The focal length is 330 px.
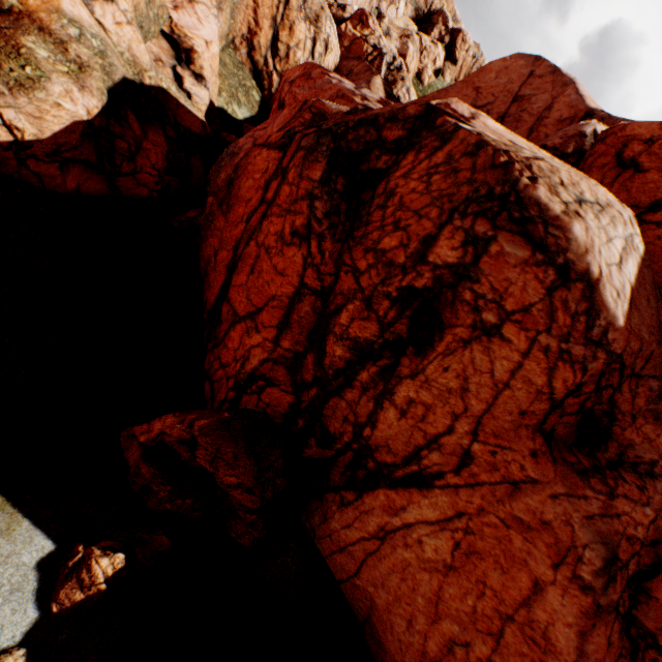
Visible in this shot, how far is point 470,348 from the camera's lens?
827cm

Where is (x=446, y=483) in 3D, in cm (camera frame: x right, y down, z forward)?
(323, 428, 928)

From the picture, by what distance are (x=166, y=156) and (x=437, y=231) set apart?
44.7 feet

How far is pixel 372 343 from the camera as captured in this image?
29.3 ft

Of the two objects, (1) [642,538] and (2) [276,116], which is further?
(2) [276,116]

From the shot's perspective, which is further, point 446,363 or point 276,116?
point 276,116

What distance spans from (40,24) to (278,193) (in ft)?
36.3

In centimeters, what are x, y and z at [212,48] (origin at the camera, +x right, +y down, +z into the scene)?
(-720, -1720, 2012)

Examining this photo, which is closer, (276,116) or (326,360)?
(326,360)

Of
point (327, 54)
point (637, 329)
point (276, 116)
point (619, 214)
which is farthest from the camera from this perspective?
point (327, 54)

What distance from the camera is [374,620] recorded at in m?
9.76

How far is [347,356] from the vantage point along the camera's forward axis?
9.08 metres

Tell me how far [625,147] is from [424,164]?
41.2 ft

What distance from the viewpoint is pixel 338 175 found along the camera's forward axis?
10.1 metres

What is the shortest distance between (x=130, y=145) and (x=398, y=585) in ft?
63.0

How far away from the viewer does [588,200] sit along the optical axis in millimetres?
8711

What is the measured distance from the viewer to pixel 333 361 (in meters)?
9.16

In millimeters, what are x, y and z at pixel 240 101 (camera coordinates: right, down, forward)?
(-6533, -16537, 23891)

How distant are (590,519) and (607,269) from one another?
625 cm

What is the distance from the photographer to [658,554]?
8359 mm

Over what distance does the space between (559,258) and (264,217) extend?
8687 millimetres

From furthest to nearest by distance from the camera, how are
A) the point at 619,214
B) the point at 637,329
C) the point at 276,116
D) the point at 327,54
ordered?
1. the point at 327,54
2. the point at 276,116
3. the point at 619,214
4. the point at 637,329

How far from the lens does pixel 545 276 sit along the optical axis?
780cm
